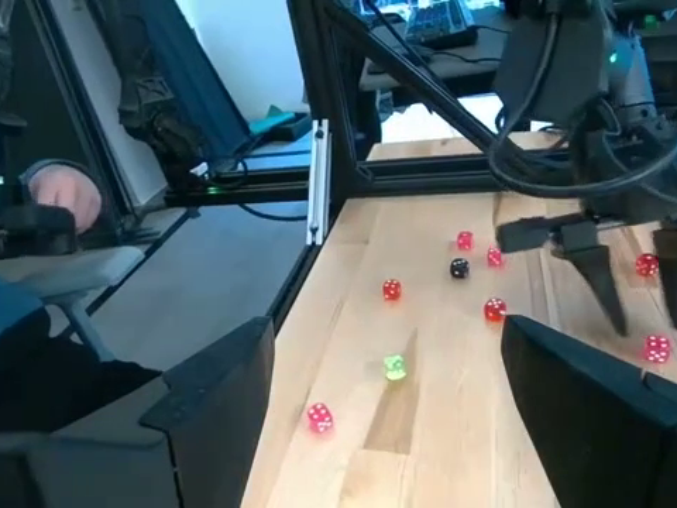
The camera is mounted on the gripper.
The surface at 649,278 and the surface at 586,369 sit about 37.1cm from each other.
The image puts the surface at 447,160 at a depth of 58.6cm.
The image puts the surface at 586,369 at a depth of 7.5cm.
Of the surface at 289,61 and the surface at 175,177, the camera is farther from the surface at 289,61.
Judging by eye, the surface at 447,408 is 31.0cm from the camera.
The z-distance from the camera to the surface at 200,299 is 186.9cm.
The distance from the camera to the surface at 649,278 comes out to 37.3cm.
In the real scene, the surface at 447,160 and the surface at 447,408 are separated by 36.4cm, point to point.
